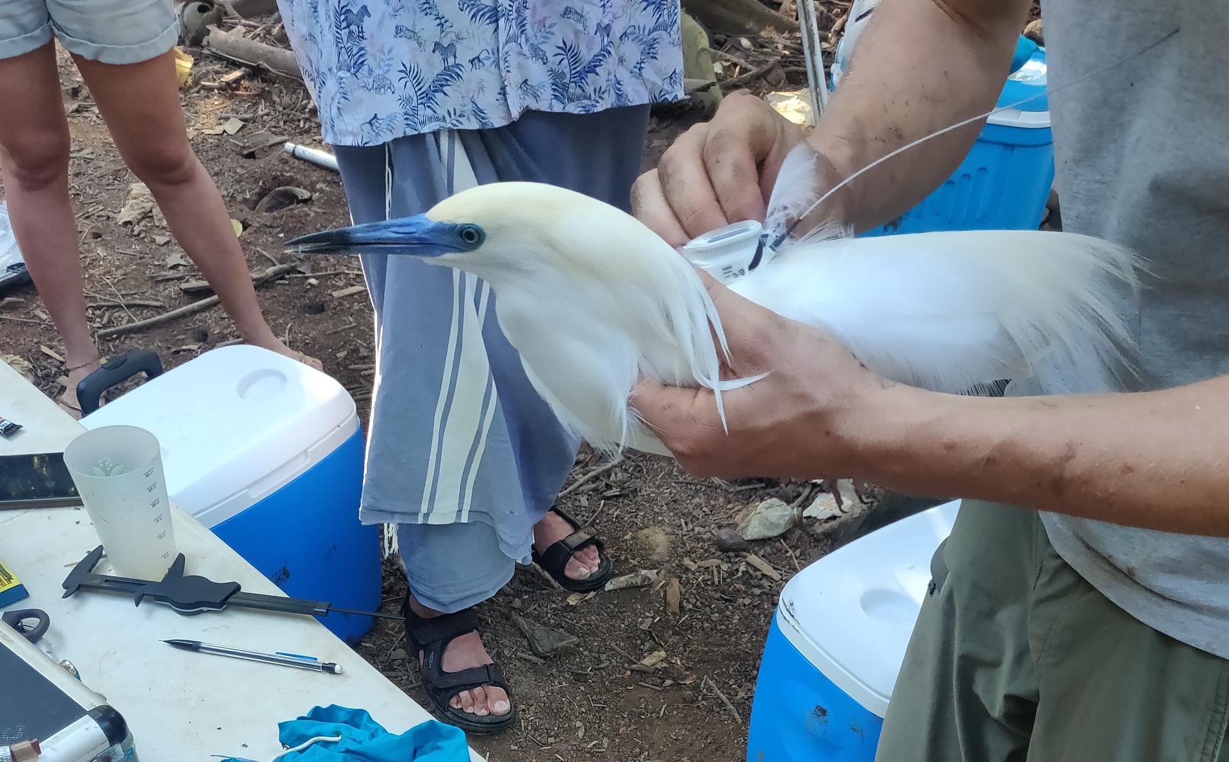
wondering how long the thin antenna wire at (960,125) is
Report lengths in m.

0.317 m end to end.

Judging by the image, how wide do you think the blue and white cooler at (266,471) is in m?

That'd be about 0.317 m.

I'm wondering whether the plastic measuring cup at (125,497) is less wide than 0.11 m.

yes

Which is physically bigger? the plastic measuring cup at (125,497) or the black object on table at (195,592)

the black object on table

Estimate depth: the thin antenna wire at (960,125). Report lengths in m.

It's about 1.003 m away.

